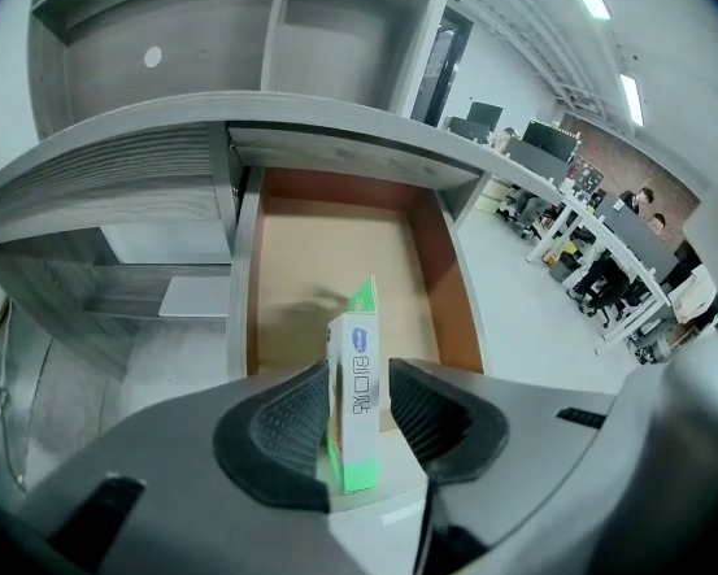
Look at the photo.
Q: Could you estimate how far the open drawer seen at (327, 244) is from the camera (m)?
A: 0.197 m
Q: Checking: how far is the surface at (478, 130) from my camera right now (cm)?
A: 182.0 cm
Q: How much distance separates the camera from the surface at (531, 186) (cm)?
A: 11.5 cm
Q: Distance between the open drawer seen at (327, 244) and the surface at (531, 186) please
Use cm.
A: 19.4 cm
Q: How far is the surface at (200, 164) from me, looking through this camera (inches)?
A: 3.6 in
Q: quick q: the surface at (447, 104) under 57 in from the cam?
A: No
